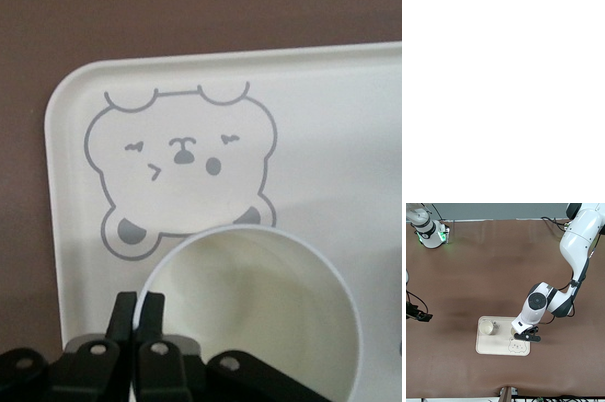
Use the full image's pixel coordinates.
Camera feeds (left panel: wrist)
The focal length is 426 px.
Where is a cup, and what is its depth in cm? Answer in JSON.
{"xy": [255, 311], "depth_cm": 21.5}
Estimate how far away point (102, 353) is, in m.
0.12
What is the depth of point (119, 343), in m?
0.13
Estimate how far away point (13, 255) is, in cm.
22.3
